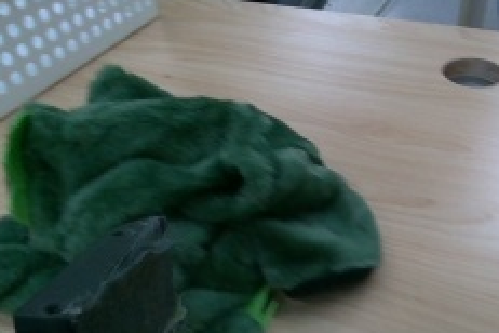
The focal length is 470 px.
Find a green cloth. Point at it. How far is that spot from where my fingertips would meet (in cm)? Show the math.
Where the fingertips would meet: at (356, 243), depth ≈ 11.2 cm
Green cloth: at (193, 158), depth ≈ 20.4 cm
Forward = object depth - fingertip depth = 20.4 - 11.2 = 9.2 cm
Right of the fingertips ≈ -6.3 cm
Down from the fingertips ≈ -3.1 cm
Distance = √(forward² + right² + down²) = √(9.2² + (-6.3)² + (-3.1)²) = 11.6 cm
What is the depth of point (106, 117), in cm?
19.5
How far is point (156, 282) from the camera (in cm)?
8.5
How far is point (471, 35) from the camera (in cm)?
42.7
